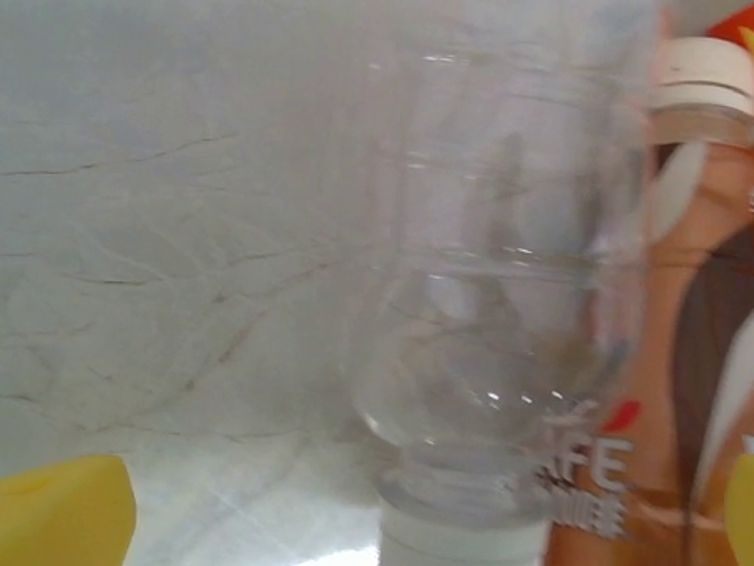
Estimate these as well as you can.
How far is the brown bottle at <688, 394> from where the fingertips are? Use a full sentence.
From the fingertips, the distance to the brown bottle at <688, 394> comes to 5.2 centimetres.

